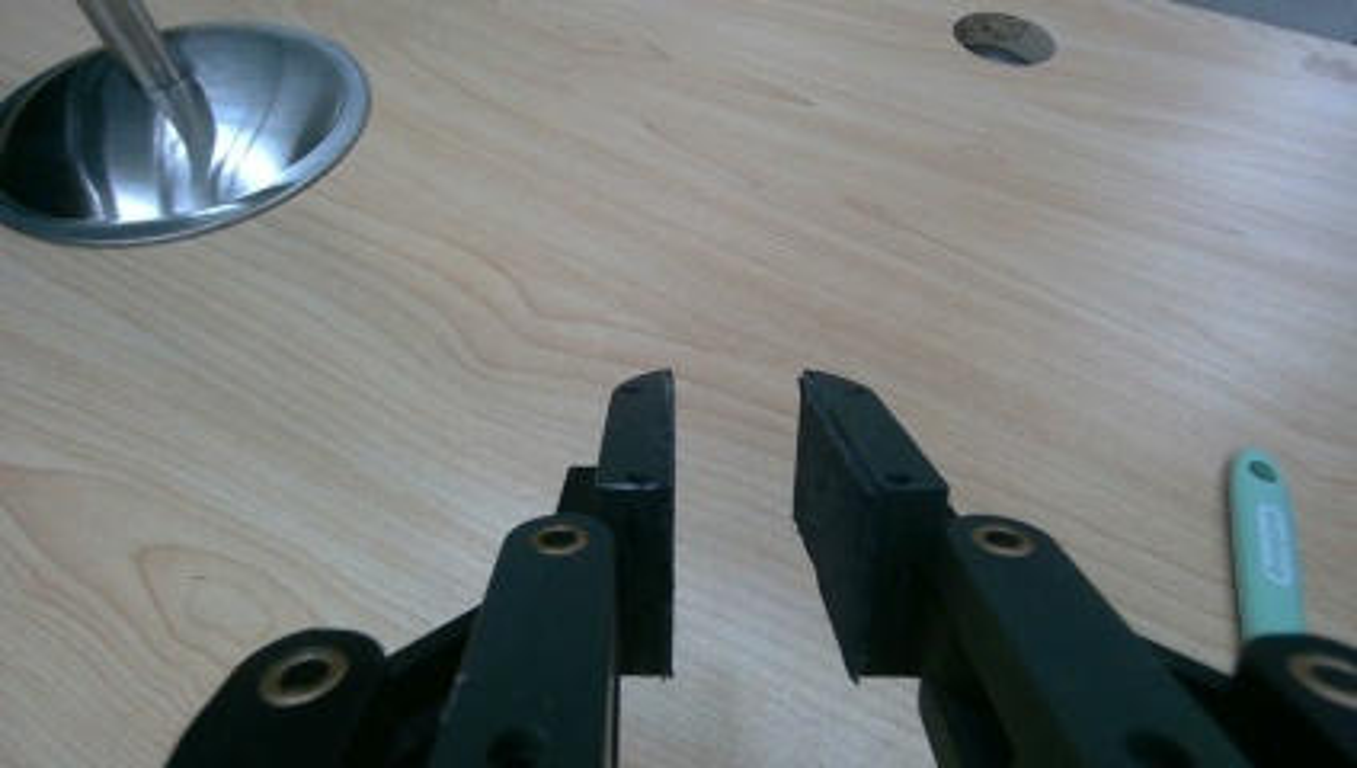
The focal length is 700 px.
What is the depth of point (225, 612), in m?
0.17
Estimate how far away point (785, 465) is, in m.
0.20
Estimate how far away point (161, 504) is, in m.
0.19
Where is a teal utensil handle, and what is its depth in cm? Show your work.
Pixel: (1268, 587)
Edge pixels: (1232, 545), (1293, 540)
Span in pixels = √((1293 - 1232)² + (545 - 540)²) = 61 px
True span ≈ 1.6 cm
Depth = focal length × true span / span in pixels = 700 × 1.6 / 61 = 18.4 cm
